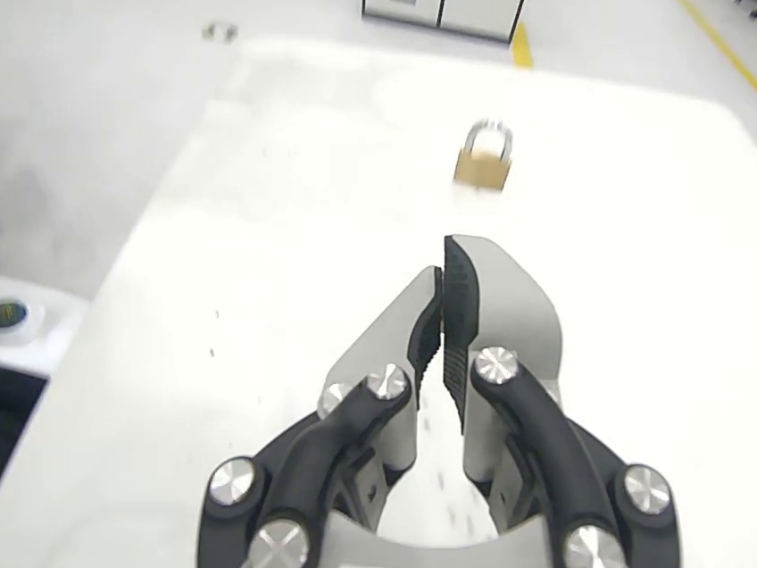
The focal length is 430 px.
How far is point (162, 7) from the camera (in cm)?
182.1
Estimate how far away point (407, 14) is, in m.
1.91
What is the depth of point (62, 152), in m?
1.24
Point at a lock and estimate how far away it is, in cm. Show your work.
Position in the image: (480, 169)
Opposite edges: (461, 148), (510, 160)
Size in pixels = √((510 - 461)² + (160 - 148)²) = 50 px
Real size ≈ 4.1 cm
Depth = focal length · real size / size in pixels = 430 · 4.1 / 50 = 35.3 cm
